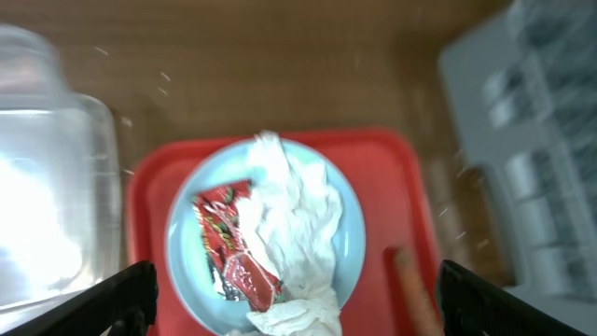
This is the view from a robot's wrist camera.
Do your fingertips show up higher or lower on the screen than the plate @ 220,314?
In the picture, the fingertips appear higher than the plate @ 220,314.
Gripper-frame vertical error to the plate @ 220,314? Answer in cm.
It's 15.8 cm down.
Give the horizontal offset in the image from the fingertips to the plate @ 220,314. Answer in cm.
About 6.8 cm to the left.
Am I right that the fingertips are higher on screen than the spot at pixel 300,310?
Yes.
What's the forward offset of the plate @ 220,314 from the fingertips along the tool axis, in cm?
11.0 cm.
